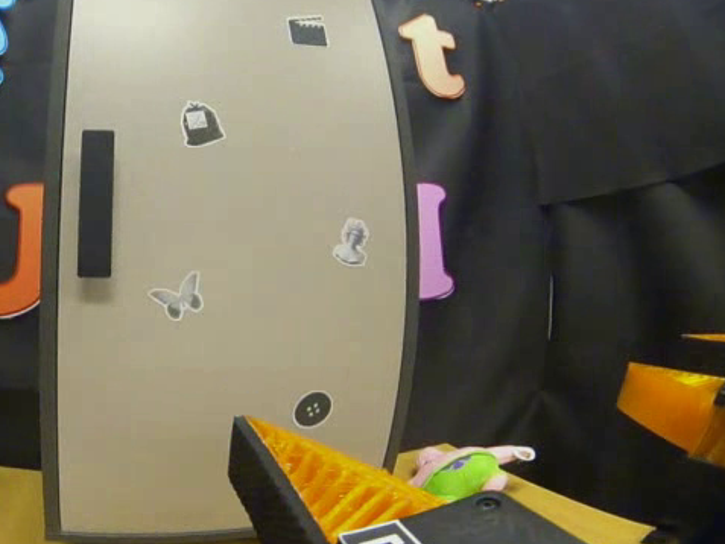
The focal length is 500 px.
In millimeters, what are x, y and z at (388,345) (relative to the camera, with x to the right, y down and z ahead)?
(30, 82, 490)

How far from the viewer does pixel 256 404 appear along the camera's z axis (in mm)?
430

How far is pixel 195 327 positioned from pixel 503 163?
0.958 metres

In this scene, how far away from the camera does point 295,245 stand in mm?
443

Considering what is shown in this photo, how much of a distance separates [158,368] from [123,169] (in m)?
0.202

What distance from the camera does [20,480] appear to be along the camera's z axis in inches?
24.33

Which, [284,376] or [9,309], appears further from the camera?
[9,309]

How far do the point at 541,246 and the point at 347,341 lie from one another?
889 mm

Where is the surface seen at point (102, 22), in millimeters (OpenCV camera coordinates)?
(-222, -270, 351)

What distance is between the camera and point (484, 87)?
1147 millimetres

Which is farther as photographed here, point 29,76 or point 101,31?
point 29,76

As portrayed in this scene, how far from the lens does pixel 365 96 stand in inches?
18.87

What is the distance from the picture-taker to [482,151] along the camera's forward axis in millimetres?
1132

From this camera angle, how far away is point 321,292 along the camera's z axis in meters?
0.455

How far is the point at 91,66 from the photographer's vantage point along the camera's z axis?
1.144 feet

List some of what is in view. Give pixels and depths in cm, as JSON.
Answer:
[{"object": "tall beige cabinet", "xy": [222, 269], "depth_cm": 41.1}]

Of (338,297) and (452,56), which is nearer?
(338,297)

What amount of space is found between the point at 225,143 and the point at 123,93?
107mm
